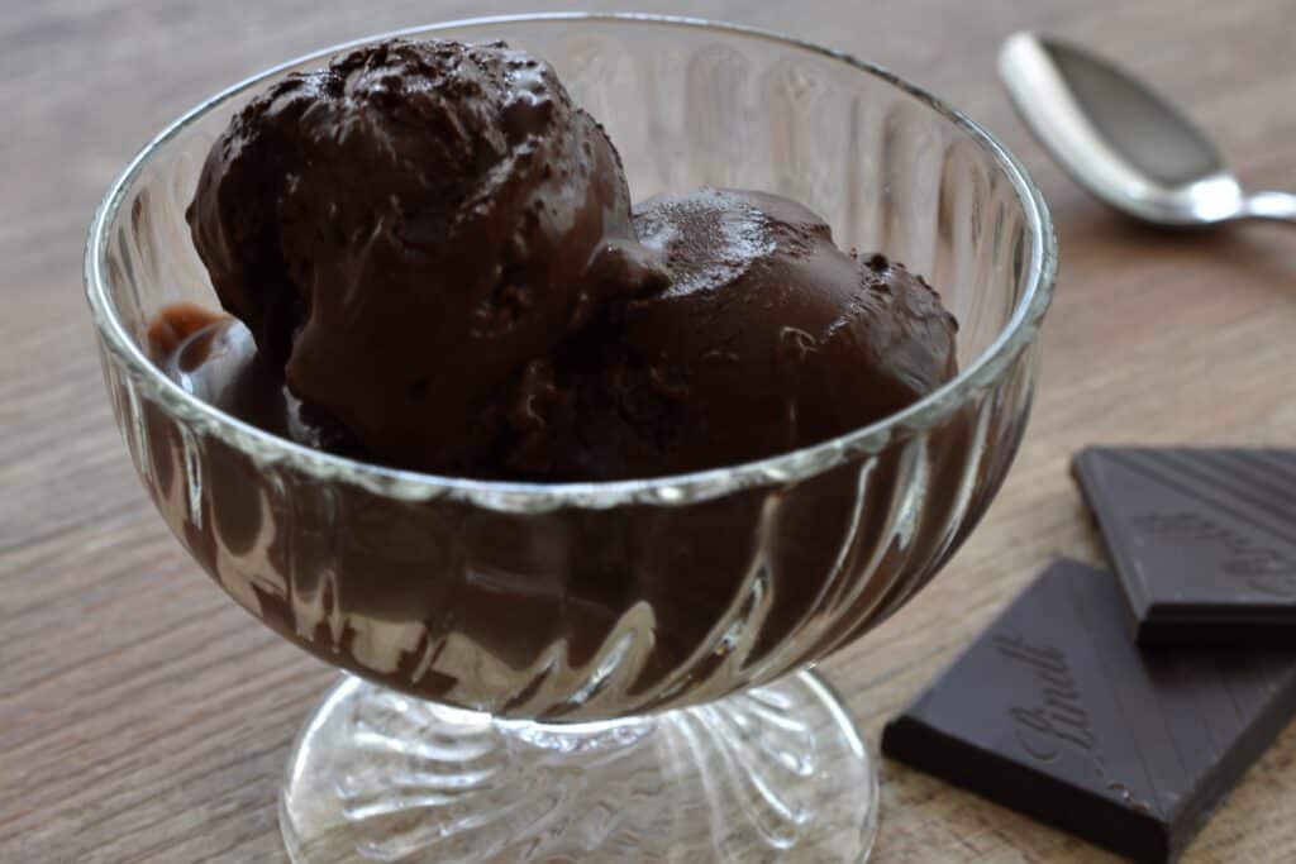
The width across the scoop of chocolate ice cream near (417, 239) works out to 0.050 meters.
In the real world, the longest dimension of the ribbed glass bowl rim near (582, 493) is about 0.096 meters.
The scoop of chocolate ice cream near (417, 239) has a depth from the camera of 0.270 meters.
